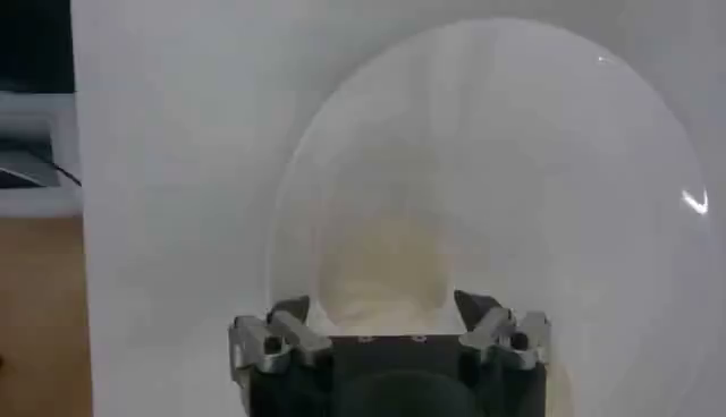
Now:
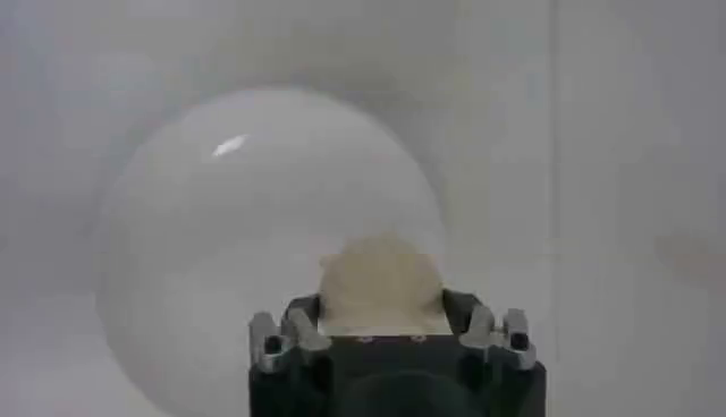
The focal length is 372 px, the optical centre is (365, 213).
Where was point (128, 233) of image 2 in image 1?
[306, 237]
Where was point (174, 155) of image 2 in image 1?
[357, 127]
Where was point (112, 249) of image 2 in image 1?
[289, 259]
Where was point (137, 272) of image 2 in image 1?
[319, 288]
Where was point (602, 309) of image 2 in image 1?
out of view
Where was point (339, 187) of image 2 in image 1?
[565, 161]
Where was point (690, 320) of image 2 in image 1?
out of view
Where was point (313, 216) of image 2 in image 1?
[532, 204]
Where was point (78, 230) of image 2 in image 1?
[243, 234]
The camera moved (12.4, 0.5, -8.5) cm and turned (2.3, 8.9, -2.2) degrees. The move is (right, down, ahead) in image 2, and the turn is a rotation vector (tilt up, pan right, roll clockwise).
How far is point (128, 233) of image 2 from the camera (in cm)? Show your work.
Same point in image 1: (306, 237)
Lens distortion: small
With the camera's turn undone = (306, 237) rotated by (-2.3, -8.9, 2.2) degrees = (243, 250)
Shift in x = 243 - 128 = 115 px
Pixels from centre = 243 - 365 = -122 px
Depth = (focal length * move right - pixels from centre * move ahead) / shift = (372 * 12.4 - (-122) * (-8.5)) / 115 = (4612.8 - 1037) / 115 = 3575.8 / 115 = 31.1 cm
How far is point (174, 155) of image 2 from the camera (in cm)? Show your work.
Same point in image 1: (357, 127)
Lens distortion: small
With the camera's turn undone = (357, 127) rotated by (-2.3, -8.9, 2.2) degrees = (302, 140)
Shift in x = 302 - 174 = 128 px
Pixels from centre = 302 - 365 = -63 px
Depth = (focal length * move right - pixels from centre * move ahead) / shift = (372 * 12.4 - (-63) * (-8.5)) / 128 = (4612.8 - 535.5) / 128 = 4077.3 / 128 = 31.9 cm
